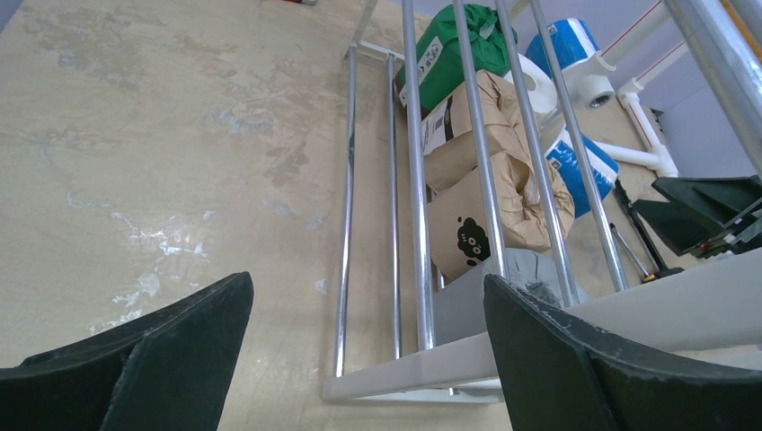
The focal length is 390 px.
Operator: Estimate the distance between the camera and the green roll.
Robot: about 441 millimeters
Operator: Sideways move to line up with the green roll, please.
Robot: right: 67 millimeters
